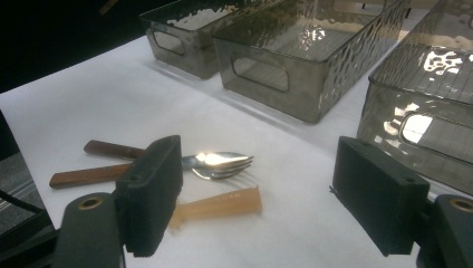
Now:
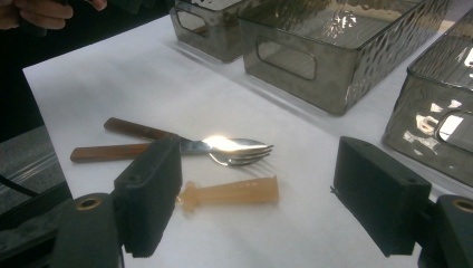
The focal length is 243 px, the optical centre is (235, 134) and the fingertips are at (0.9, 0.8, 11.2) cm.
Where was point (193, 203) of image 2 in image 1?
[179, 219]
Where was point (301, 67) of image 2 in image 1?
[275, 80]
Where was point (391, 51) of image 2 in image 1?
[356, 61]
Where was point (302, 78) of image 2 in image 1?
[277, 90]
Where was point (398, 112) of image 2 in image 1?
[366, 116]
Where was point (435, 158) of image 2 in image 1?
[403, 156]
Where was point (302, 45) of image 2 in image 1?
[274, 59]
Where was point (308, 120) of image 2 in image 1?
[285, 129]
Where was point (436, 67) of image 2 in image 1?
[397, 73]
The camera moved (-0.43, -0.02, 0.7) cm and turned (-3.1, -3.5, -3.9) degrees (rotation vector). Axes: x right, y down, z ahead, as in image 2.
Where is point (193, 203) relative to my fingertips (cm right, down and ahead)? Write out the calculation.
Match in image 1: (179, 219)
Lens distortion: small
Corrected for the turn = (179, 219) rotated by (3.1, 3.5, 3.9) degrees = (190, 200)
Parallax in x = 190 - 193 = -3 px, too small to triangulate
Depth by eye: about 20.3 cm
Right of the camera = (x - centre x) * depth / focal length = (193 - 235) * 20.3 / 243 = -3.5 cm
Down from the camera = (y - centre y) * depth / focal length = (203 - 134) * 20.3 / 243 = 5.8 cm
Offset = (right, down, depth) - fingertips = (-3.5, 5.8, 20.3) - (0.9, 0.8, 11.2) = (-4.4, 5.0, 9.1) cm
Between the fingers? no
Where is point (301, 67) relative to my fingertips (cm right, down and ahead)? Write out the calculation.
Match in image 1: (275, 80)
Lens distortion: small
Corrected for the turn = (275, 80) rotated by (3.1, 3.5, 3.9) degrees = (295, 69)
Parallax in x = 295 - 301 = -6 px, too small to triangulate
Depth by eye: about 26.5 cm
Right of the camera = (x - centre x) * depth / focal length = (301 - 235) * 26.5 / 243 = 7.2 cm
Down from the camera = (y - centre y) * depth / focal length = (67 - 134) * 26.5 / 243 = -7.3 cm
Offset = (right, down, depth) - fingertips = (7.2, -7.3, 26.5) - (0.9, 0.8, 11.2) = (6.3, -8.1, 15.3) cm
Between the fingers? no
